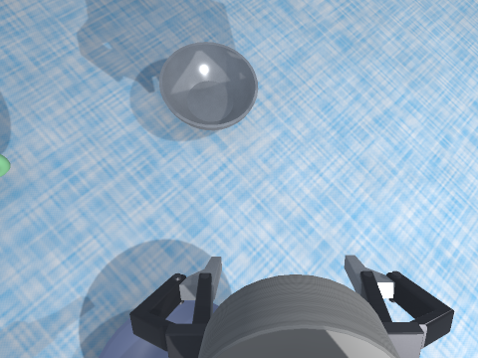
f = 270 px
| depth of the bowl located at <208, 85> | 12.8 in |
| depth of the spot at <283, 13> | 14.5 in |
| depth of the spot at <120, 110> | 12.2 in |
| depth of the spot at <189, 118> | 11.9 in |
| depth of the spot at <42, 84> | 12.2 in |
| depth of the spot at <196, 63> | 12.3 in |
